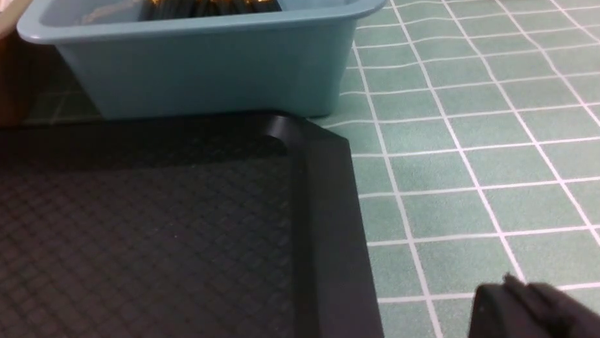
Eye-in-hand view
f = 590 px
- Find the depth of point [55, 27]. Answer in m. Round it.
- 0.37 metres
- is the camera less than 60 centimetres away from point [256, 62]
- yep
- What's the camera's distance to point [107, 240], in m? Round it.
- 0.34 metres
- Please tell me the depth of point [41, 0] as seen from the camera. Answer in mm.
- 397 millimetres
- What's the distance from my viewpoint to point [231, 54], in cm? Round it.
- 38 centimetres
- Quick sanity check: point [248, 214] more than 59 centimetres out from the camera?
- nope
